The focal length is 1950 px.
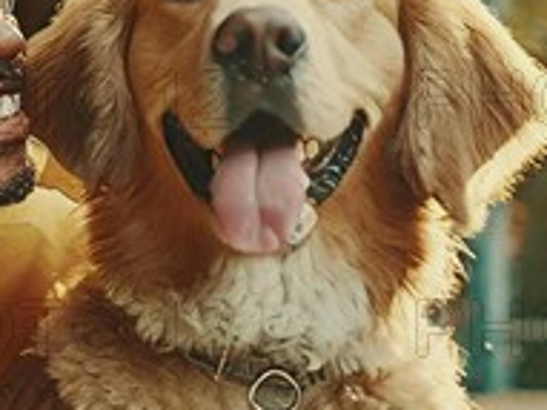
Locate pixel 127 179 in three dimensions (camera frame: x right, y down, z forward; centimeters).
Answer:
(-20, -3, 265)

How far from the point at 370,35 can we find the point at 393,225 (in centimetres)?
28

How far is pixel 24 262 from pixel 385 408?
78cm

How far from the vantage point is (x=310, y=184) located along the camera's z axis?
8.43ft

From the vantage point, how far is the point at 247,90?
7.94 ft

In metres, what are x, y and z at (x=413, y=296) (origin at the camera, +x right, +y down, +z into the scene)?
(0.20, 0.13, 2.76)

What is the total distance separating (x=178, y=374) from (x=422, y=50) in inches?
21.8

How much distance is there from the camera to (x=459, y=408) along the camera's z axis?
2729 mm

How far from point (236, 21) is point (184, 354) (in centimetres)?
46

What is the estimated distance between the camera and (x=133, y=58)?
265 cm

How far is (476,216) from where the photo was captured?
2.73 metres

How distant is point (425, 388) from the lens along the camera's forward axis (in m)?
2.65

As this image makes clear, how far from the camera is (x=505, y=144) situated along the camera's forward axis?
2749mm

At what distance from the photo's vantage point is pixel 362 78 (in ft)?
8.49

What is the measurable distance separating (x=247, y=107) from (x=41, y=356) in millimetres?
494

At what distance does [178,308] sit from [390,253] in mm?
326

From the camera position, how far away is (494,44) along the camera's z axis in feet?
9.00

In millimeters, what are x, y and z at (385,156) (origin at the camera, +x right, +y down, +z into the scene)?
(152, -67, 2688)
